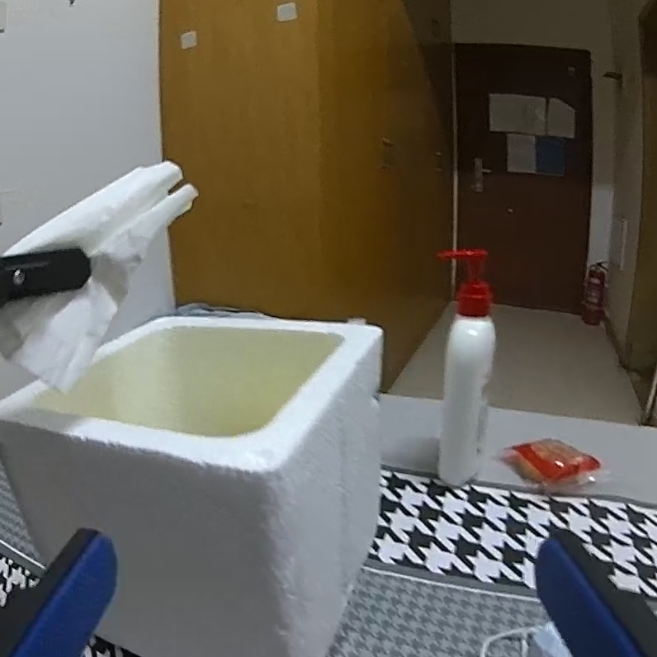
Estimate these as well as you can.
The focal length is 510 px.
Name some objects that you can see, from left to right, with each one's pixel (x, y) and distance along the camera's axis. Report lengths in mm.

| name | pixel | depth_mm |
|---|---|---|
| white pump bottle | [470, 347] | 385 |
| brown door | [524, 185] | 3345 |
| red snack packet | [550, 462] | 415 |
| red fire extinguisher | [594, 289] | 3256 |

